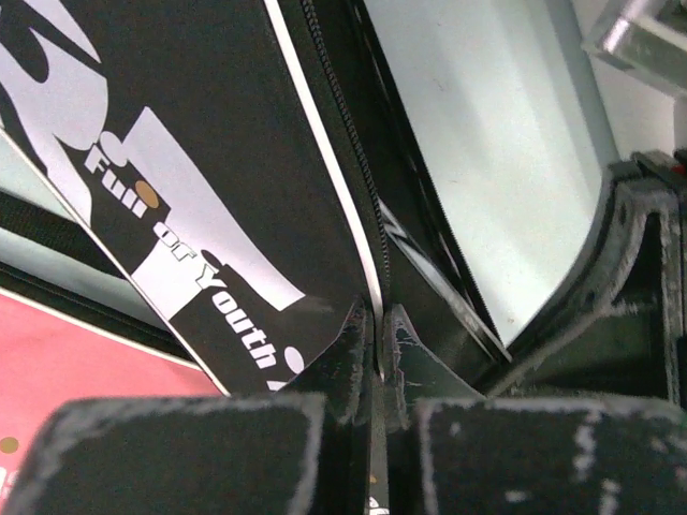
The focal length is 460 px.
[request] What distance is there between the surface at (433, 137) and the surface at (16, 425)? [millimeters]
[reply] 275 millimeters.
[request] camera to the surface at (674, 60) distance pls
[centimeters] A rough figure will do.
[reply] 12 centimeters.
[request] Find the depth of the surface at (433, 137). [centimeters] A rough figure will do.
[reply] 29 centimeters.
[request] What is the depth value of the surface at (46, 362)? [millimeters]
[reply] 246 millimeters.
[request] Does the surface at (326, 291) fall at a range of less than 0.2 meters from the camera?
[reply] Yes.
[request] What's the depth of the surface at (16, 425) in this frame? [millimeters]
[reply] 240 millimeters.
